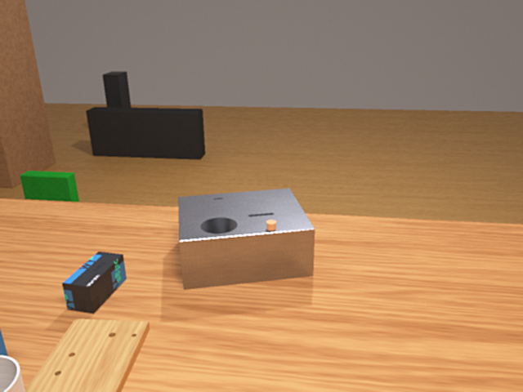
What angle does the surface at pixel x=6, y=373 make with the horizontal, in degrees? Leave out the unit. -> 89
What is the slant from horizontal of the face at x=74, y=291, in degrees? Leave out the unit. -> 90
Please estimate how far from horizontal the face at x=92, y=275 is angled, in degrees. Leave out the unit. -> 1
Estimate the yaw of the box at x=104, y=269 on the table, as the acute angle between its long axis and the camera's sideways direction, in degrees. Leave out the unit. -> 76
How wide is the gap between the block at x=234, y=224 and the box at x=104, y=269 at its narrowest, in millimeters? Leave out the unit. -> 68
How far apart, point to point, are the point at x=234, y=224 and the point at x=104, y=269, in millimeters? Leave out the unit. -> 159
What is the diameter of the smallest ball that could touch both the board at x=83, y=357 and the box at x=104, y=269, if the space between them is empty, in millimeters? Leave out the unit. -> 21
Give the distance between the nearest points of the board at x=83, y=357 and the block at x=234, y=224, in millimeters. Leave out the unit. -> 75
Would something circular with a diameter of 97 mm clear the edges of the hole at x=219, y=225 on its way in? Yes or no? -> no
